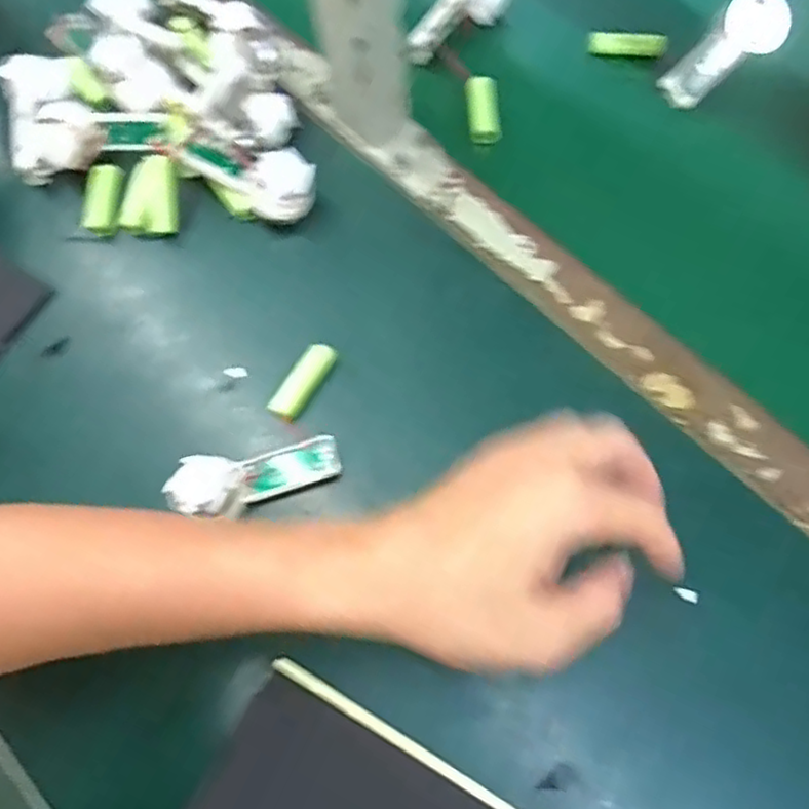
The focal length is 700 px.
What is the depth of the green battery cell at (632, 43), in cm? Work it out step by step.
Edge pixels: (587, 43), (667, 47)
Real size ≈ 6.0 cm
Size in pixels = √((667 − 587)² + (47 − 43)²) = 80 px
Distance from the camera = focal length × real size ÷ size in pixels = 700 × 6.0 ÷ 80 = 52.5 cm
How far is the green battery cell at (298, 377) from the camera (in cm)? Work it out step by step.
Edge pixels: (328, 345), (279, 416)
Real size ≈ 5.3 cm
Size in pixels = √((328 − 279)² + (416 − 345)²) = 86 px
Distance from the camera = focal length × real size ÷ size in pixels = 700 × 5.3 ÷ 86 = 43.1 cm
